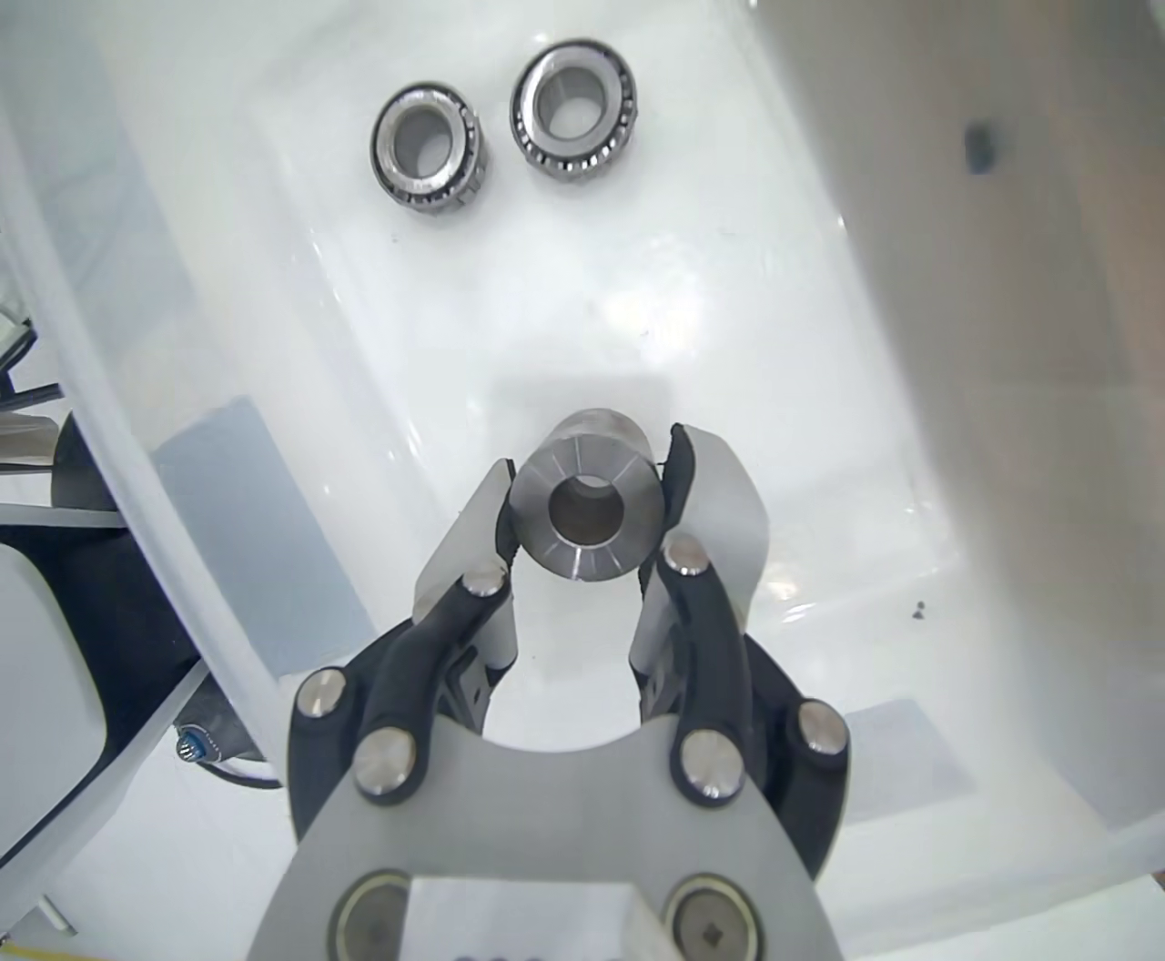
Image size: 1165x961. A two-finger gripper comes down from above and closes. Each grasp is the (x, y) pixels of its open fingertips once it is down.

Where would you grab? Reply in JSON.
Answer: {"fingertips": [[441, 59], [450, 255]]}

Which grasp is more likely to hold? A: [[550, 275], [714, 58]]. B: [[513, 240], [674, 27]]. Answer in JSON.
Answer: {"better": "B", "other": "slips"}

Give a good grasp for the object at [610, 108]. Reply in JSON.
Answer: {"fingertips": [[557, 25], [595, 229]]}

